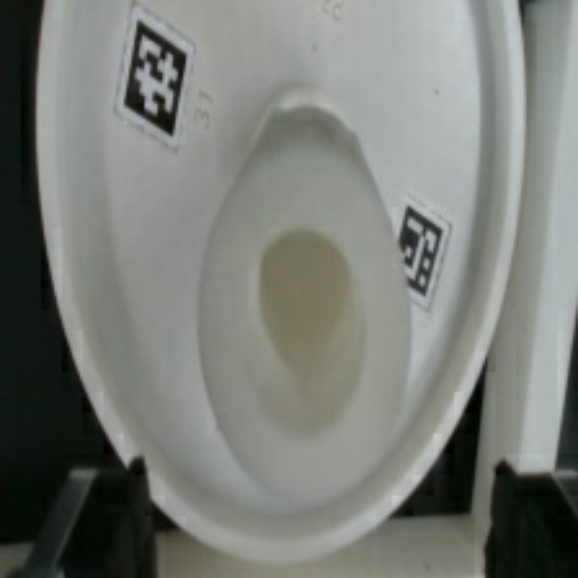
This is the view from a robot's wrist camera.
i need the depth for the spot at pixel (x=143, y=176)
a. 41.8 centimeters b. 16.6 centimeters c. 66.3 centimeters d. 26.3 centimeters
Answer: b
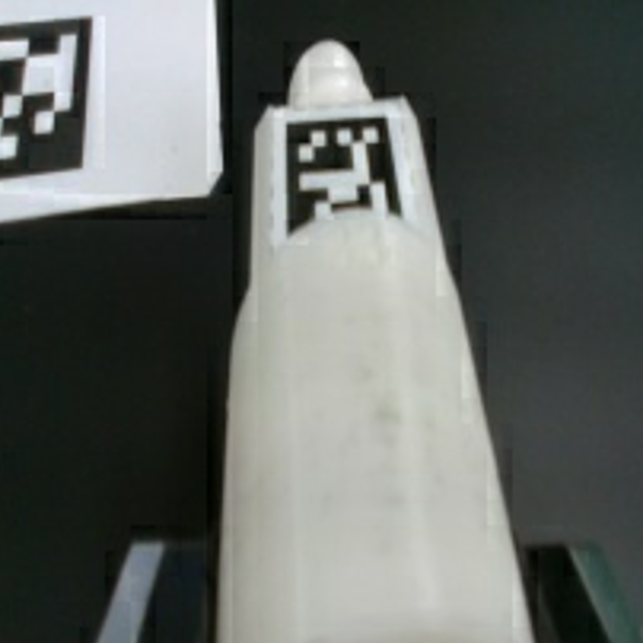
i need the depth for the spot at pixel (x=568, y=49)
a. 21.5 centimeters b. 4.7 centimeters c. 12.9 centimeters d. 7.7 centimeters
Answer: a
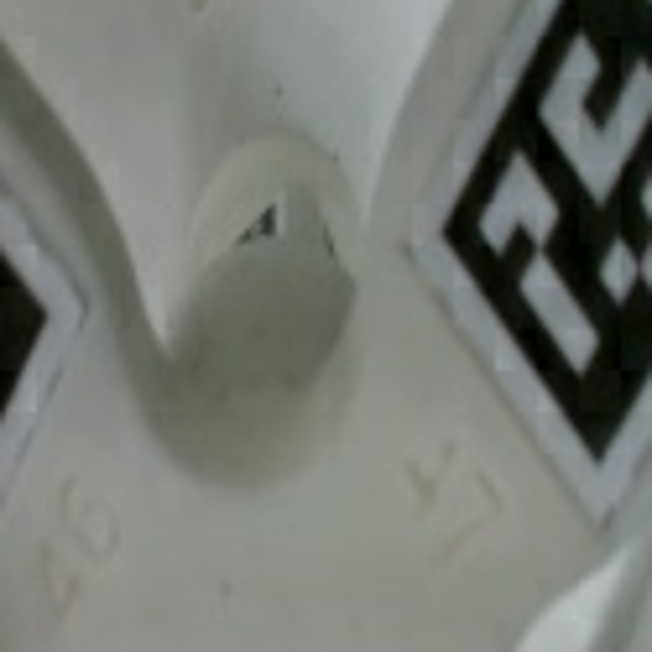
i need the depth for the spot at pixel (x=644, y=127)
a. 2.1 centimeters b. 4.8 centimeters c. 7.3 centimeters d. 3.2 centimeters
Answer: c
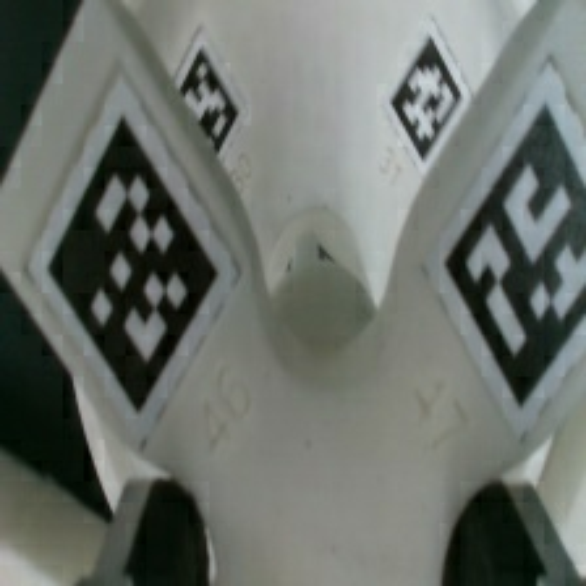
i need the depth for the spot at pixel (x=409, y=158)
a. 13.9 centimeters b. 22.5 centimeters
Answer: a
